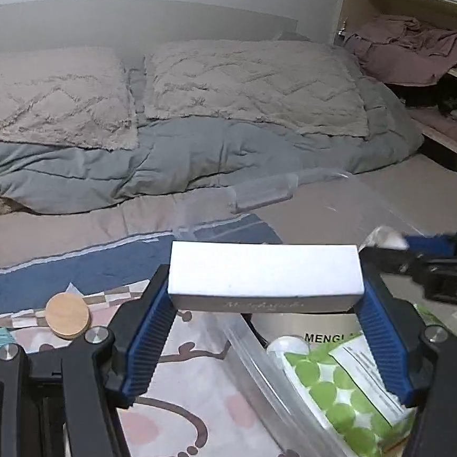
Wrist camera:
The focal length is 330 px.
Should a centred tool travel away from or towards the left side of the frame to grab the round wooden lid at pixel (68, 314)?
towards
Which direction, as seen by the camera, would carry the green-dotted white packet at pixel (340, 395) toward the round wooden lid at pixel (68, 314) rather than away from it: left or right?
left
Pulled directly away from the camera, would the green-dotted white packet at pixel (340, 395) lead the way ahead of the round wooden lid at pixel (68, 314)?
no
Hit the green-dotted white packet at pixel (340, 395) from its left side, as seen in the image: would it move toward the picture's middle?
no
